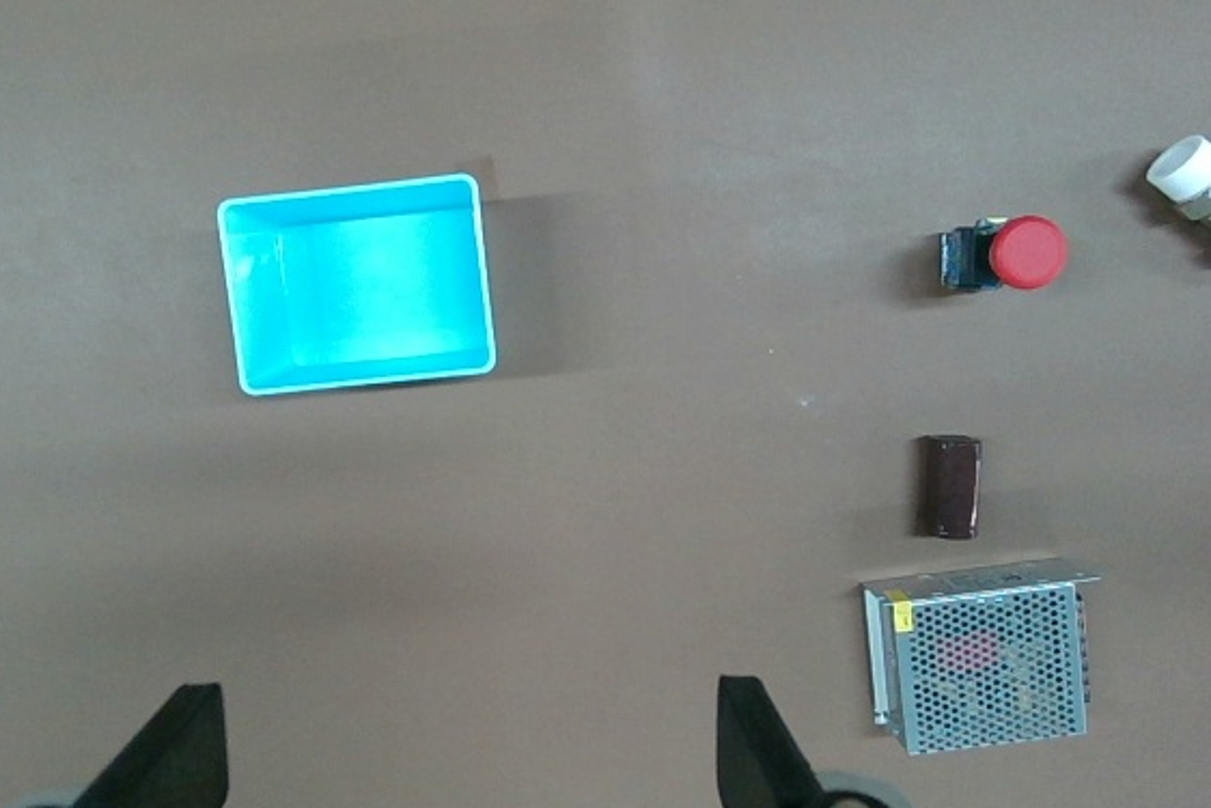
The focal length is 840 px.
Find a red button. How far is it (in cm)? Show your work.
Location: (1026, 246)
Edges: (991, 244), (1065, 259)
Apparent size = sqrt((1065 - 991)^2 + (259 - 244)^2) = 76 px
Actual size: about 4.0 cm
Depth = focal length * actual size / apparent size = 840 * 4.0 / 76 = 44.2 cm
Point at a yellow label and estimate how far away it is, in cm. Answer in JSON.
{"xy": [901, 606], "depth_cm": 50.1}
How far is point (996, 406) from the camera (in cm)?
52.8
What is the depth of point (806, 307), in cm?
52.6
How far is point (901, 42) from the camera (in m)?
0.51
